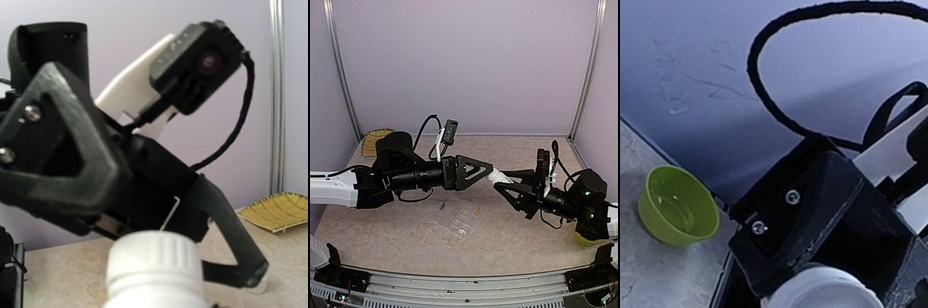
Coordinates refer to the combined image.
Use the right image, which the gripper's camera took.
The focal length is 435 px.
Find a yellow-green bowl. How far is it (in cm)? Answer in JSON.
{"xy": [677, 204], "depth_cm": 58.2}
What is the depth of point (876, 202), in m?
0.180
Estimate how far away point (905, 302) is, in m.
0.134
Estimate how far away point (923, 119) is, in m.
0.177
